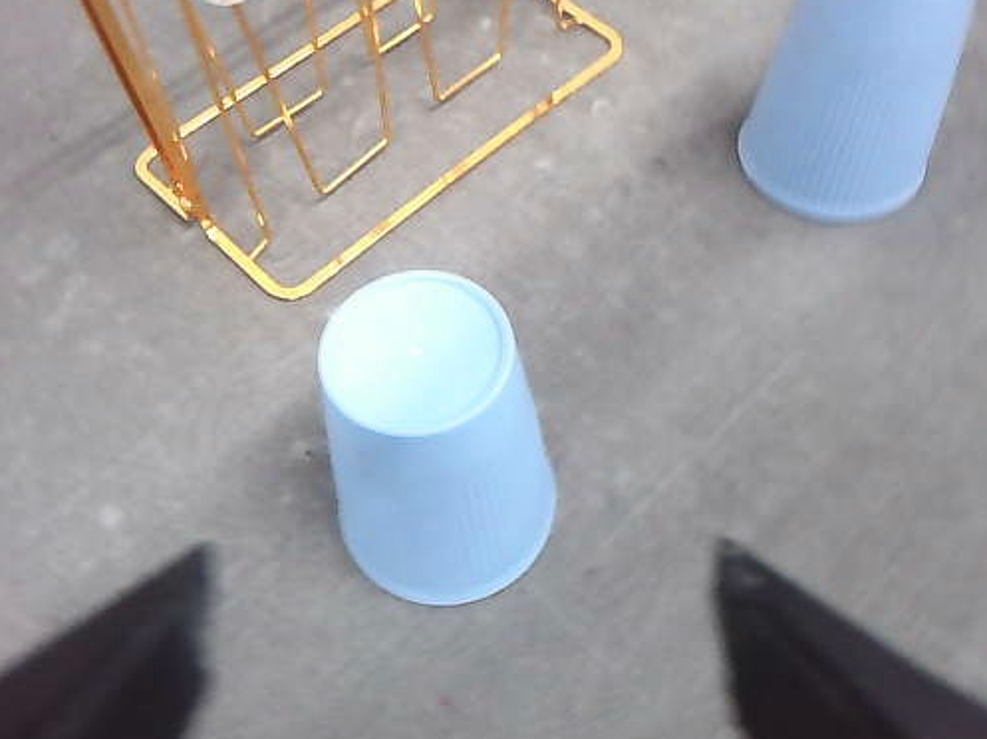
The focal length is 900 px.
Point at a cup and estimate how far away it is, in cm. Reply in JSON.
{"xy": [435, 445], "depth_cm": 25.2}
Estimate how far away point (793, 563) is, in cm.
32.7
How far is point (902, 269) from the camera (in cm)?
39.3
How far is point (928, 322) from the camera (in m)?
0.378
